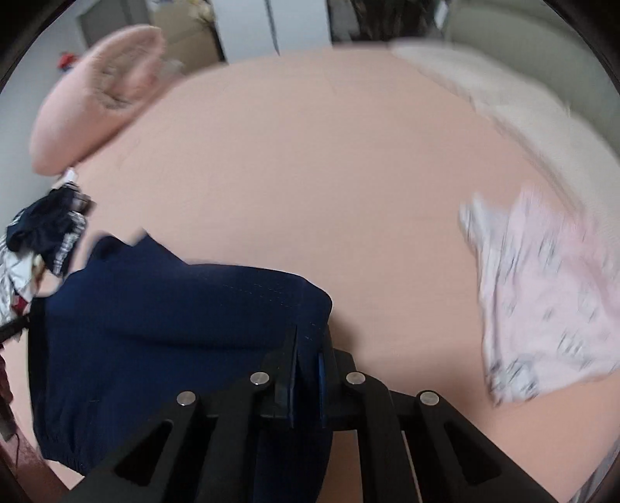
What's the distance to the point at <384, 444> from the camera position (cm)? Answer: I'd estimate 4.6 centimeters.
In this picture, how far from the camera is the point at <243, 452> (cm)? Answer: It's 4.3 centimeters away.
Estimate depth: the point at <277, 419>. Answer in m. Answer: Its depth is about 0.062 meters.
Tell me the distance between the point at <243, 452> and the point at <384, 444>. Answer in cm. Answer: Around 3.6 centimeters, point to point.
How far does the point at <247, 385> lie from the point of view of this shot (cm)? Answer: I'd estimate 7.2 centimeters.
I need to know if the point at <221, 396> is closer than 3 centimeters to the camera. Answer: nope
